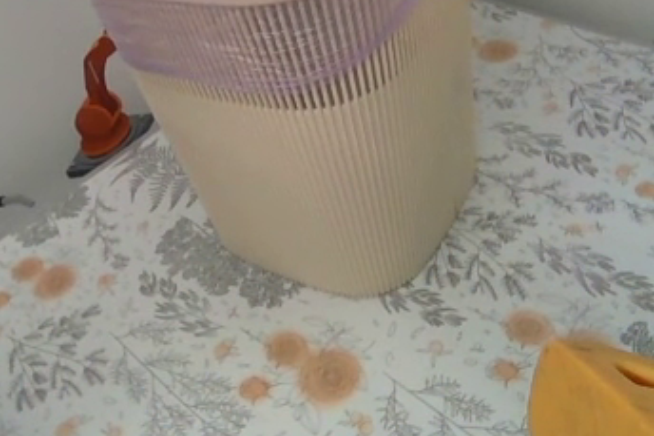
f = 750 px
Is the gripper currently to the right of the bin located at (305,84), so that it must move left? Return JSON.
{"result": false}
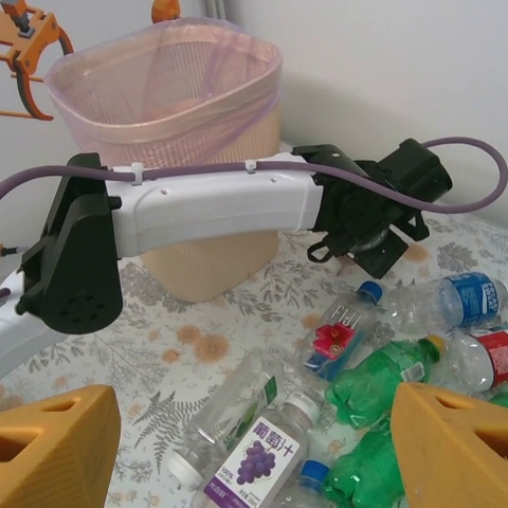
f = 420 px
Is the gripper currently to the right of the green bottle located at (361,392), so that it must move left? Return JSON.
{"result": false}
